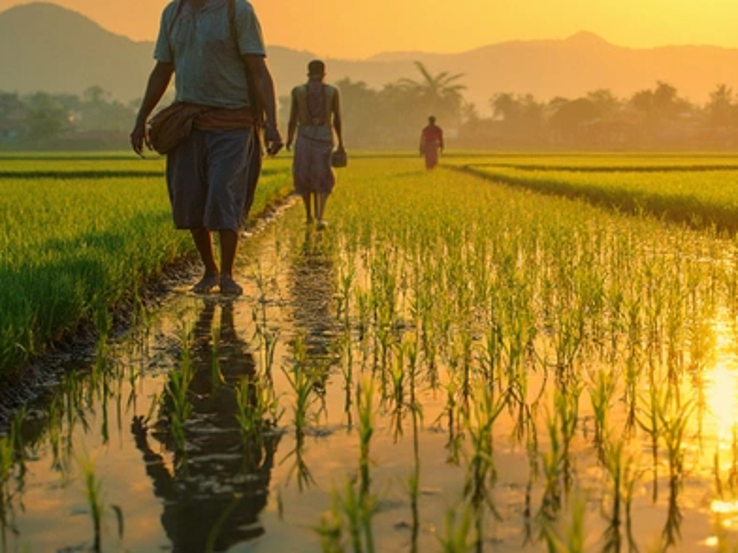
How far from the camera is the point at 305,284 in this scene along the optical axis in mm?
7758

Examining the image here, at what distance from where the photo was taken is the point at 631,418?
12.8 ft

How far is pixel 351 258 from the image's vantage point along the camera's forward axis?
8795 millimetres

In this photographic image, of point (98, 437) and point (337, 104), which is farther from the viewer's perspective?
point (337, 104)

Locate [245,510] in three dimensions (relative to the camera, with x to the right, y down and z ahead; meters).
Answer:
(-0.31, 0.59, 3.01)

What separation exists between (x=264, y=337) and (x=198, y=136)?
202 centimetres

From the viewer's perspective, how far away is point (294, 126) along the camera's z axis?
11.7m

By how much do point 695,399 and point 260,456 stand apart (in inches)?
62.7

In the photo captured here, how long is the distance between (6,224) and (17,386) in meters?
5.75

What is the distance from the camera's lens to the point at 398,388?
4092 millimetres

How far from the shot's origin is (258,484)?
3233mm

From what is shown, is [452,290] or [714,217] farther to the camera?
[714,217]

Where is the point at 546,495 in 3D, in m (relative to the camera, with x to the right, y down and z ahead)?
(0.45, 0.56, 3.01)

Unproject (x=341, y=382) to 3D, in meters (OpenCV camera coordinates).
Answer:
(-0.10, 0.41, 4.63)

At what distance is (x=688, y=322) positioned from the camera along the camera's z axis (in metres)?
5.93

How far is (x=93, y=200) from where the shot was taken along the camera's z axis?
13.9 metres

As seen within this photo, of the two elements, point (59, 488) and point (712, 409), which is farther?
point (712, 409)

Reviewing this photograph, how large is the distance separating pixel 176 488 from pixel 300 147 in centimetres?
861

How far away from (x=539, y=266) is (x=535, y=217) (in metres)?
4.88

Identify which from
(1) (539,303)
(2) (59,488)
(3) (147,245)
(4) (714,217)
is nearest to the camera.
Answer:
(2) (59,488)

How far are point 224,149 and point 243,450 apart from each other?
12.8 ft

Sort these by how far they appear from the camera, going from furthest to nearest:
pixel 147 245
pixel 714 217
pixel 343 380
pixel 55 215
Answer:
pixel 714 217
pixel 55 215
pixel 147 245
pixel 343 380

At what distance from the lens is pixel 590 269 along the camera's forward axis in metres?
7.82
